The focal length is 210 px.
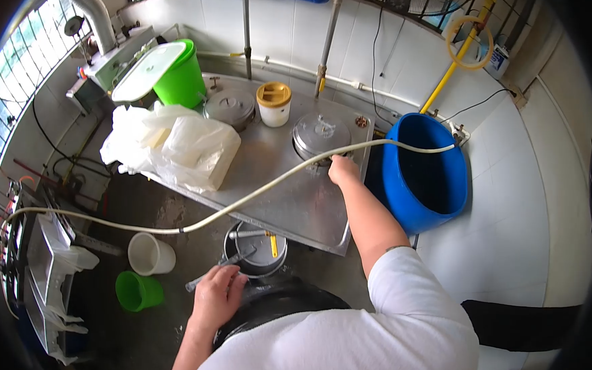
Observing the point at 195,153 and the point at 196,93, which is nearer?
the point at 195,153

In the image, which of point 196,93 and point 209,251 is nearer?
point 196,93

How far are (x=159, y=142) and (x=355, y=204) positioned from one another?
0.799m

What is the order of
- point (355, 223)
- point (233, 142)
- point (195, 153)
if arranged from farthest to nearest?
1. point (233, 142)
2. point (195, 153)
3. point (355, 223)

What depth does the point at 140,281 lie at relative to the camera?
40.36 inches

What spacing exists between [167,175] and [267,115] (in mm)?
451

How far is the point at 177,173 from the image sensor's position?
0.618 m

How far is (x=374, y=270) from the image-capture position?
309mm

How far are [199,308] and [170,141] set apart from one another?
1.937ft

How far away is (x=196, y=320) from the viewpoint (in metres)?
0.293

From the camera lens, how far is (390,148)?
2.800 feet

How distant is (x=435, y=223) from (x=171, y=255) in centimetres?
168.8

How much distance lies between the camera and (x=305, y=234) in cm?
73.3

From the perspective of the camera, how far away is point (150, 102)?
104.7 cm

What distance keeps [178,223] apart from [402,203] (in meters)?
1.600

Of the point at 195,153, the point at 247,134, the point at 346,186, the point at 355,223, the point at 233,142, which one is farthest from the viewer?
the point at 247,134

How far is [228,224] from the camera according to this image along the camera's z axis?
1.488m

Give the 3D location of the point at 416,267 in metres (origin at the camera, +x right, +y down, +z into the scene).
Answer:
(0.187, 0.127, 0.263)

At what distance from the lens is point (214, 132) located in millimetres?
724

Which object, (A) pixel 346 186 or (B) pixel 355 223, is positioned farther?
(A) pixel 346 186

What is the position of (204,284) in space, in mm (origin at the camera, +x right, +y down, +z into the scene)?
(-167, 182, 323)

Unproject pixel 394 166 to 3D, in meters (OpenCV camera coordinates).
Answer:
(0.416, -0.077, 0.800)

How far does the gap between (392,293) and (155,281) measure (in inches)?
62.03
